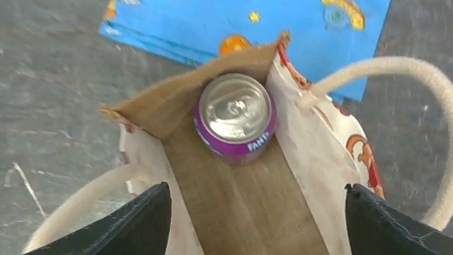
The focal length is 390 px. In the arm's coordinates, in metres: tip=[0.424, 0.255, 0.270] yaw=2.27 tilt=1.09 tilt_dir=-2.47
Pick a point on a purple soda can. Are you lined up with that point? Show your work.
Purple soda can: at (234, 114)
Where the gripper would land, going straight down: (245, 218)
Error right in the picture ≈ -0.011 m
Error up in the picture ≈ 0.074 m
Picture right, in the arm's axes = (cos(yaw), sin(yaw)) = (cos(2.27), sin(2.27)) = (-0.644, 0.765)
Picture up, in the arm's axes = (-sin(yaw), cos(yaw)) = (-0.765, -0.644)
Move = error right * picture right + error up * picture up = -0.011 * (-0.644, 0.765) + 0.074 * (-0.765, -0.644) = (-0.050, -0.056) m
Goal = tip + move = (0.424, 0.255) + (-0.050, -0.056) = (0.374, 0.199) m
Distance to move = sqrt((-0.050)^2 + (-0.056)^2) = 0.075 m
Lined up (within 0.02 m)? 0.075 >= 0.02, so no
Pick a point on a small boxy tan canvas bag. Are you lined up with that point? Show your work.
Small boxy tan canvas bag: at (314, 170)
Where the gripper would land, going straight down: (245, 218)
Error right in the picture ≈ 0.060 m
Error up in the picture ≈ 0.041 m
Picture right, in the arm's axes = (cos(yaw), sin(yaw)) = (cos(2.27), sin(2.27)) = (-0.644, 0.765)
Picture up, in the arm's axes = (-sin(yaw), cos(yaw)) = (-0.765, -0.644)
Move = error right * picture right + error up * picture up = 0.060 * (-0.644, 0.765) + 0.041 * (-0.765, -0.644) = (-0.070, 0.019) m
Goal = tip + move = (0.424, 0.255) + (-0.070, 0.019) = (0.354, 0.274) m
Distance to move = sqrt((-0.070)^2 + 0.019^2) = 0.073 m
Lined up (within 0.02 m)? 0.073 >= 0.02, so no
